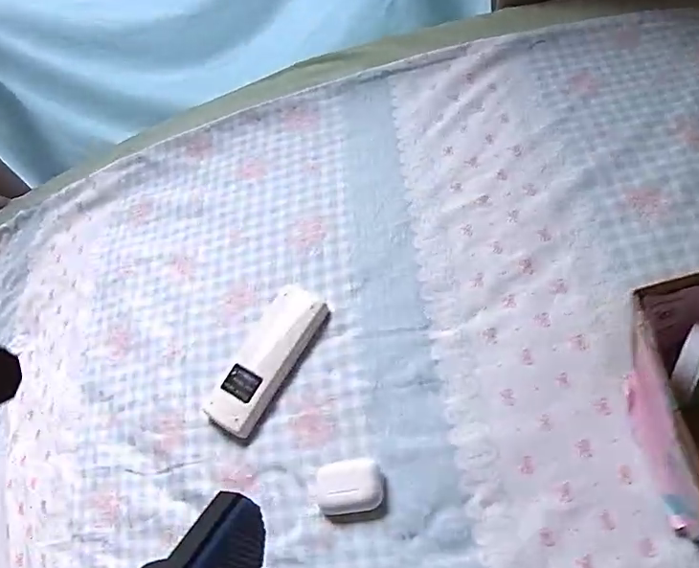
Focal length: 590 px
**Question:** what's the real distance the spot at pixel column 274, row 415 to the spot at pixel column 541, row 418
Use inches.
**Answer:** 9.7 inches

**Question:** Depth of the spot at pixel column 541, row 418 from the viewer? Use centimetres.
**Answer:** 44.8 centimetres

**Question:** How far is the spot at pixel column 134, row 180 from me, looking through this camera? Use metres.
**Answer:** 0.835 metres

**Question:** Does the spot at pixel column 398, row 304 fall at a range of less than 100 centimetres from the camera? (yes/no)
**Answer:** yes

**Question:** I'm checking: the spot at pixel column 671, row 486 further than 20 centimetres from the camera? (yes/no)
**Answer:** yes

